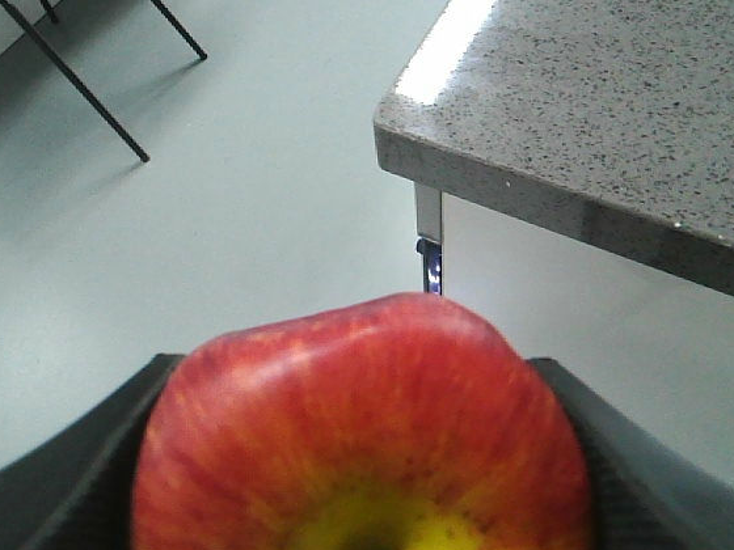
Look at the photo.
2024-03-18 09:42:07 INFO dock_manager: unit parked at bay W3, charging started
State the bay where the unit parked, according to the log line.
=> Bay W3
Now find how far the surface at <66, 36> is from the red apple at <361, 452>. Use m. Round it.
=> 2.0
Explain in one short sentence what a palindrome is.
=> A palindrome is a word or phrase that reads the same forwards and backwards.
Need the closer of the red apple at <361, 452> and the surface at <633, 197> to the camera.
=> red apple at <361, 452>
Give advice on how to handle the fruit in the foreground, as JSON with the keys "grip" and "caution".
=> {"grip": "gentle but firm, from both sides", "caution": "avoid squeezing hard or dropping it, as it may bruise"}
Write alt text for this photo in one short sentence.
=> A red and yellow fruit is held close to the camera, with a speckled grey countertop and a pale floor behind it.
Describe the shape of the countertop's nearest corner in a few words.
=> Slightly rounded
